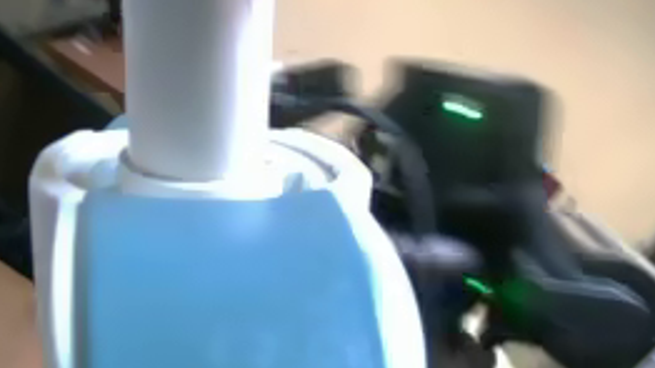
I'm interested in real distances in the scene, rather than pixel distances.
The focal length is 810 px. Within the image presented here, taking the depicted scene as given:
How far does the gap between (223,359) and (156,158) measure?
0.78 inches

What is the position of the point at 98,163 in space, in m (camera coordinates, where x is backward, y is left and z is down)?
(-0.075, 0.022, -0.002)

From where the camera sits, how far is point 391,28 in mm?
3742

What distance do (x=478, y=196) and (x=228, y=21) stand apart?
33.1cm

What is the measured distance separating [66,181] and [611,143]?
3.976 meters

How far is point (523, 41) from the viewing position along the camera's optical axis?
12.360 feet

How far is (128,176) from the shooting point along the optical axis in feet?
0.237

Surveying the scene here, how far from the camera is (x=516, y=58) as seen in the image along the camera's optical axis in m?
3.777

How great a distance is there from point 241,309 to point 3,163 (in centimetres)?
120.2

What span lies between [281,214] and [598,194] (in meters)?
3.982

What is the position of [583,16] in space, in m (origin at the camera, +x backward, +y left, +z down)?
(-3.760, -1.080, -0.732)

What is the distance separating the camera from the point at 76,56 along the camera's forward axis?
1893 millimetres

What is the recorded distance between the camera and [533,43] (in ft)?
12.373

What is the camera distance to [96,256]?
6.7cm

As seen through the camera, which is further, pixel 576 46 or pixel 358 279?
pixel 576 46

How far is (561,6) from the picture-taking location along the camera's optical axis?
3.749 metres

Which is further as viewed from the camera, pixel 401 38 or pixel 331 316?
pixel 401 38

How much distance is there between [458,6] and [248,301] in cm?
379.6

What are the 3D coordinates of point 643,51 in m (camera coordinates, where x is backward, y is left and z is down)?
(-3.789, -1.326, -0.577)

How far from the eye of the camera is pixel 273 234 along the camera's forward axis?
0.234 feet

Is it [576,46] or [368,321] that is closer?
[368,321]
